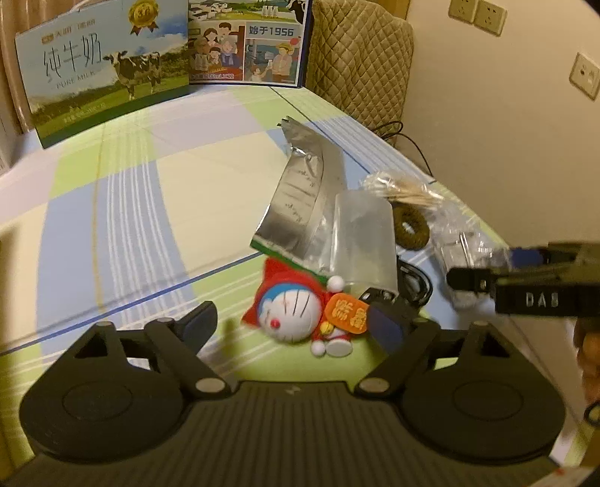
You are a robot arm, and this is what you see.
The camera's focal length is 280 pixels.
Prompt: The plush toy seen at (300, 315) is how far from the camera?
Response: 15.1 cm

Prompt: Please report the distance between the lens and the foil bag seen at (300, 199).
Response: 19.6 cm

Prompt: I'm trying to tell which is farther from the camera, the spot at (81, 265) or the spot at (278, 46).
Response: the spot at (278, 46)

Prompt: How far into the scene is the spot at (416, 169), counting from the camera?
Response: 33.0 cm

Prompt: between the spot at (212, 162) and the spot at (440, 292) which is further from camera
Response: the spot at (212, 162)

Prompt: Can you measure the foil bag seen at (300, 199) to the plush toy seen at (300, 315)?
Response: 8.3 cm

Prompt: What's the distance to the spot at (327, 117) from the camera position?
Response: 39.4 cm

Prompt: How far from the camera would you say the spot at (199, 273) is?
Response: 20.2 cm

